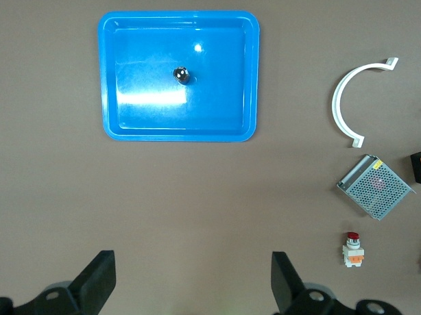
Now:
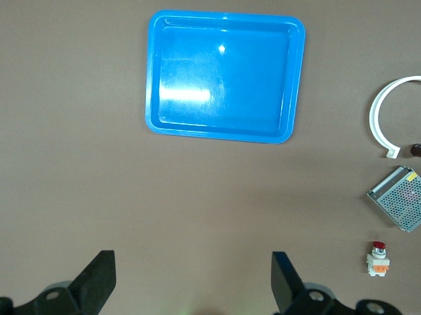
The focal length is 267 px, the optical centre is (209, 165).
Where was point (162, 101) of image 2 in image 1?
[120, 106]
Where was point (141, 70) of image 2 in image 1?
[95, 76]
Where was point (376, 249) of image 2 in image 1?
[350, 240]
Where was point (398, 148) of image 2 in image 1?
[362, 137]
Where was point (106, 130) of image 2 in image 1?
[65, 141]
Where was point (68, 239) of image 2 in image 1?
[36, 258]
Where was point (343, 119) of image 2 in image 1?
[307, 112]
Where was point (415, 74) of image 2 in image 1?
[373, 62]
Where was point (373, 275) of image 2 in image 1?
[349, 266]
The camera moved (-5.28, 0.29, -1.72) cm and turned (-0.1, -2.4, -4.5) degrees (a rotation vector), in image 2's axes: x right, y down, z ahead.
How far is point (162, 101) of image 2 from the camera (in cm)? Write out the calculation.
Match in image 1: (120, 106)
Lens distortion: small
Corrected for the turn = (120, 106) rotated by (0.1, 2.4, 4.5) degrees = (137, 100)
Shift in x = 137 - 162 = -25 px
Pixels from centre = 137 - 209 = -72 px
Depth = (focal length * move right - pixels from centre * move ahead) / shift = (267 * (-5.28) - (-72) * (-1.72)) / (-25) = (-1409.76 - 123.84) / (-25) = -1533.6 / (-25) = 61.3 cm
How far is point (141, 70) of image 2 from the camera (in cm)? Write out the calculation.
Match in image 1: (95, 76)
Lens distortion: small
Corrected for the turn = (95, 76) rotated by (0.1, 2.4, 4.5) degrees = (115, 69)
Shift in x = 115 - 141 = -26 px
Pixels from centre = 115 - 209 = -94 px
Depth = (focal length * move right - pixels from centre * move ahead) / shift = (267 * (-5.28) - (-94) * (-1.72)) / (-26) = (-1409.76 - 161.68) / (-26) = -1571.44 / (-26) = 60.4 cm
